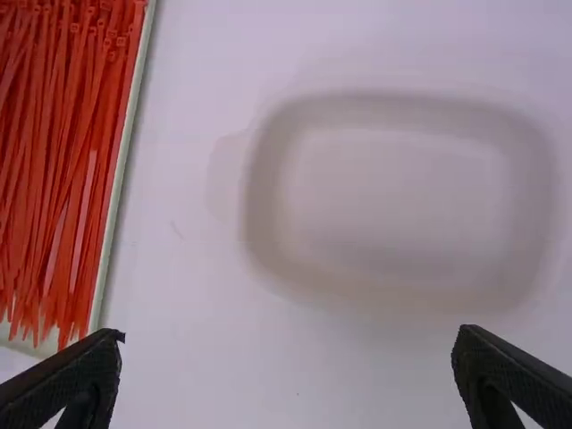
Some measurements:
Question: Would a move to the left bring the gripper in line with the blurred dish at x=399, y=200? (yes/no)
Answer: No

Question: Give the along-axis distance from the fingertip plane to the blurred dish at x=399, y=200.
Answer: ~15.6 cm

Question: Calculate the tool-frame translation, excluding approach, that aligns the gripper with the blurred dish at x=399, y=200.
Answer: Right: 7.7 cm / down: 2.3 cm

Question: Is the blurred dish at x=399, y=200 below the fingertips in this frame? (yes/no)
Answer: No

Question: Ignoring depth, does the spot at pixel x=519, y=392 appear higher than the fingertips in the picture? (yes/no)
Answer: No

